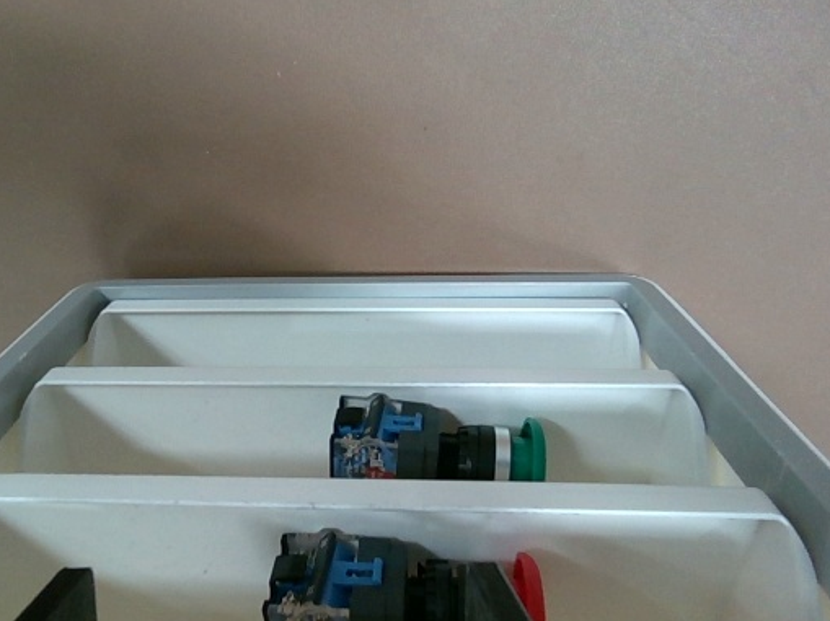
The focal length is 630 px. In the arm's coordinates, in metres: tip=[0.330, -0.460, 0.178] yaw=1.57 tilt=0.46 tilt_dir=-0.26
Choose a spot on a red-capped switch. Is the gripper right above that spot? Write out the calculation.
Red-capped switch: pixel (361, 610)
Spot straight below the gripper: (284, 581)
Offset right in the picture ~ 0.020 m
Offset up in the picture ~ -0.015 m
Picture right, in the arm's axes = (cos(yaw), sin(yaw)) = (cos(1.57), sin(1.57)) = (0.001, 1.000)
Picture up, in the arm's axes = (-sin(yaw), cos(yaw)) = (-1.000, 0.001)
Move = offset right * picture right + offset up * picture up = 0.020 * (0.001, 1.000) + (-0.015) * (-1.000, 0.001) = (0.015, 0.020) m
New position = tip + move = (0.330, -0.460) + (0.015, 0.020) = (0.345, -0.440) m
Length of the move = sqrt(0.015**2 + 0.020**2) = 0.025 m
Lined up (within 0.02 m)? 0.025 >= 0.02, so no
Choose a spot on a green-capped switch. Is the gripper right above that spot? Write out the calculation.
Green-capped switch: pixel (434, 442)
Spot straight below the gripper: (284, 581)
Offset right in the picture ~ 0.042 m
Offset up in the picture ~ -0.010 m, after correcting for the viewing angle (in raw pixels, the point is above the landing spot)
Picture right, in the arm's axes = (cos(yaw), sin(yaw)) = (cos(1.57), sin(1.57)) = (0.001, 1.000)
Picture up, in the arm's axes = (-sin(yaw), cos(yaw)) = (-1.000, 0.001)
Move = offset right * picture right + offset up * picture up = 0.042 * (0.001, 1.000) + (-0.010) * (-1.000, 0.001) = (0.010, 0.042) m
New position = tip + move = (0.330, -0.460) + (0.010, 0.042) = (0.340, -0.418) m
Length of the move = sqrt(0.010**2 + 0.042**2) = 0.043 m
Lined up (within 0.02 m)? 0.043 >= 0.02, so no
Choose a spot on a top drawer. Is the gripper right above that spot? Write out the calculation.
Top drawer: pixel (124, 548)
Spot straight below the gripper: (284, 581)
Offset right in the picture ~ -0.057 m
Offset up in the picture ~ -0.020 m, after correcting for the viewing angle (in raw pixels, the point is above the landing spot)
Picture right, in the arm's axes = (cos(yaw), sin(yaw)) = (cos(1.57), sin(1.57)) = (0.001, 1.000)
Picture up, in the arm's axes = (-sin(yaw), cos(yaw)) = (-1.000, 0.001)
Move = offset right * picture right + offset up * picture up = -0.057 * (0.001, 1.000) + (-0.020) * (-1.000, 0.001) = (0.020, -0.057) m
New position = tip + move = (0.330, -0.460) + (0.020, -0.057) = (0.350, -0.517) m
Length of the move = sqrt(0.020**2 + (-0.057)**2) = 0.060 m
Lined up (within 0.02 m)? 0.060 >= 0.02, so no
